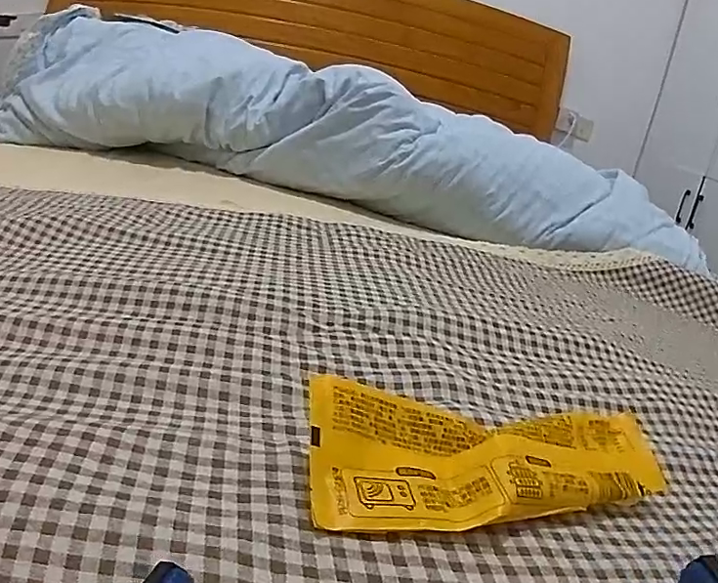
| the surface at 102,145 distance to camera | 1083 millimetres |
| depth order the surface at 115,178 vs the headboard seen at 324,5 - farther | the headboard seen at 324,5 |
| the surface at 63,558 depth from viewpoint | 184 millimetres |
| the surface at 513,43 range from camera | 1948 millimetres |
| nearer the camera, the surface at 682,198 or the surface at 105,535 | the surface at 105,535 |
